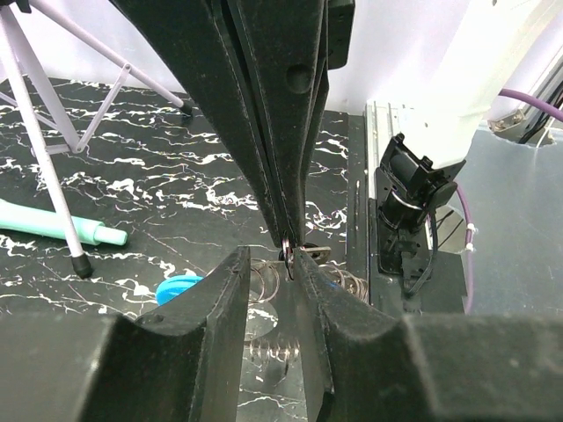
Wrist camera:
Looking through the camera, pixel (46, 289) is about 17 in away.
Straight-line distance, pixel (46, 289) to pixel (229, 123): 17 in.
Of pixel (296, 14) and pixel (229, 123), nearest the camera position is pixel (296, 14).
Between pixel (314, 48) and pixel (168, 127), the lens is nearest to pixel (314, 48).
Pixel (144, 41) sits 26 in from the camera.
